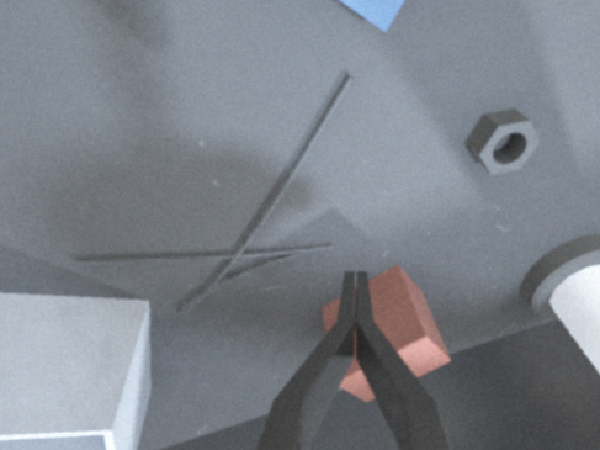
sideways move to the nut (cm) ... 9.5 right
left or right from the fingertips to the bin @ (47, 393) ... left
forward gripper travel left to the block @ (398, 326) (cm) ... 5.5
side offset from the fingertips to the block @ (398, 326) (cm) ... 2.9 right
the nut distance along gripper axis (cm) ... 9.9
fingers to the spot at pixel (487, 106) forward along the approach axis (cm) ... 9.9
